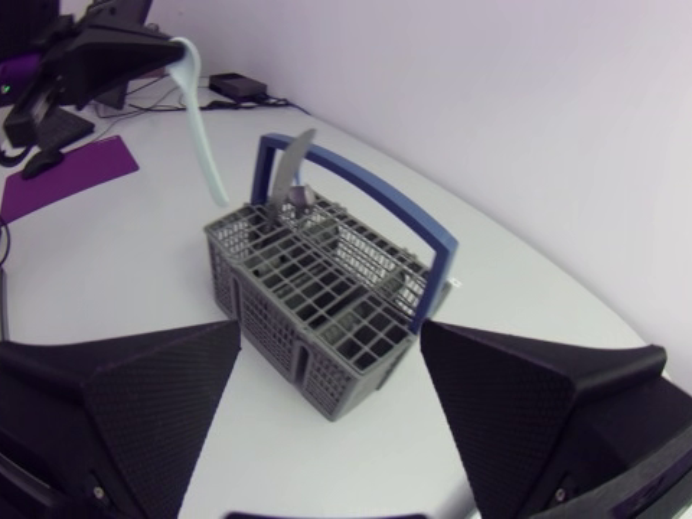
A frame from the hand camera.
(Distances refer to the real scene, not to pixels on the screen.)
### how far between the point at (515, 170) and the point at (315, 343)
Roughly is fine.
About 60 cm.

### how far between the point at (250, 433) and the point at (58, 327)
Roughly is fine.
About 28 cm.

### how far between the point at (186, 13) and the point at (483, 400)
Roughly is fine.
About 203 cm.

### The point at (483, 400) — depth? Roughly is fine.
About 7 cm.

### The point at (58, 327) and the point at (186, 13): which of them is farther from the lens?
The point at (186, 13).

### checking depth order, the point at (515, 170) or the point at (281, 485) nearer the camera?
The point at (281, 485).

### Find the distance between the point at (315, 343) and the camera. Roughly is fine.
About 24 cm.

### Give the depth of the point at (250, 433) relative to the camera. Roughly is fine.
About 28 cm.

